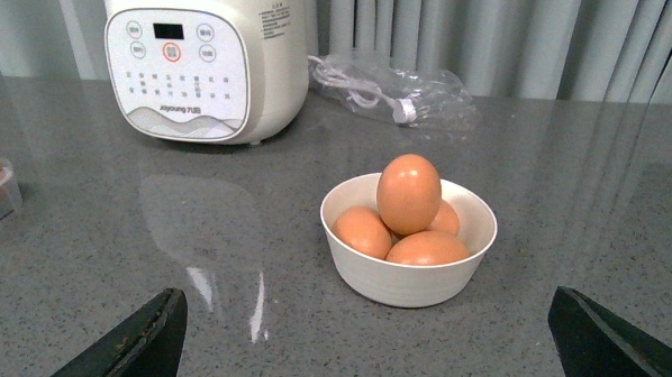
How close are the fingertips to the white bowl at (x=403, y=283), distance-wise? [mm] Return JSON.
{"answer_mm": 177}
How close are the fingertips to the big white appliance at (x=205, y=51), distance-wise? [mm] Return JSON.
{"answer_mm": 383}
